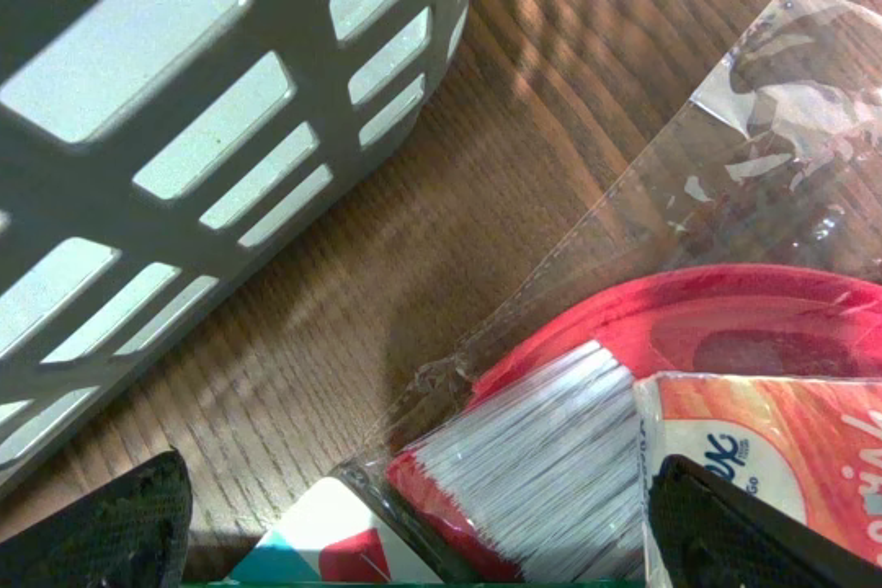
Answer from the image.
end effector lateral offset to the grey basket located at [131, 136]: 3.4 cm left
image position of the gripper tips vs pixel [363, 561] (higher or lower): higher
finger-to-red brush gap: 11.2 cm
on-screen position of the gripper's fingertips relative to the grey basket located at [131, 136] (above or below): below
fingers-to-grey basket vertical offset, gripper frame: 6.1 cm up
